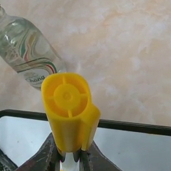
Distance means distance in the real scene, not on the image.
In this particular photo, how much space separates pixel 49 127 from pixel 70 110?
14.3 centimetres

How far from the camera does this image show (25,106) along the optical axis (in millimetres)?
429

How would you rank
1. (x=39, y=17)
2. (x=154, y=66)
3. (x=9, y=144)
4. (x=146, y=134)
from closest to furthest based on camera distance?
(x=146, y=134)
(x=9, y=144)
(x=154, y=66)
(x=39, y=17)

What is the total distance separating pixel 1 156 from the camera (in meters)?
0.233

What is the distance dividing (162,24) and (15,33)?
0.744ft

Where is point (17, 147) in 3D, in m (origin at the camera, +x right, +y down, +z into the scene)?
(-0.063, 0.058, 0.232)

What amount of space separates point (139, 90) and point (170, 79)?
0.147 feet

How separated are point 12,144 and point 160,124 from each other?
193 millimetres

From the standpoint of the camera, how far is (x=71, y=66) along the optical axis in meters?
0.437

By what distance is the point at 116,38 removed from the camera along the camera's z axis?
0.429 meters

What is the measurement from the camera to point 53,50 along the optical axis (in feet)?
1.245

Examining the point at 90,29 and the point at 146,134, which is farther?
the point at 90,29

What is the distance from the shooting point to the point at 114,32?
0.438 meters

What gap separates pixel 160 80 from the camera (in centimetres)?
36.4

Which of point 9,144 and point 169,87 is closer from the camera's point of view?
point 9,144

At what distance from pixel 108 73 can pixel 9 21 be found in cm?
16.4

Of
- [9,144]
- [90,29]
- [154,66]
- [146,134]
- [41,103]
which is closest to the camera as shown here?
[146,134]

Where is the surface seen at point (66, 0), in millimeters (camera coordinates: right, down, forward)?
(-38, -170, 526)

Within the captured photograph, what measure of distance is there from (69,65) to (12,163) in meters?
0.236

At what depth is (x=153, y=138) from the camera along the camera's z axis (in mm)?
179

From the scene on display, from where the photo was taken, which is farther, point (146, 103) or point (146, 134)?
point (146, 103)

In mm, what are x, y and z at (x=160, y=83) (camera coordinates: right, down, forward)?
(105, -2, 361)

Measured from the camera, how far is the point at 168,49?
0.383 m
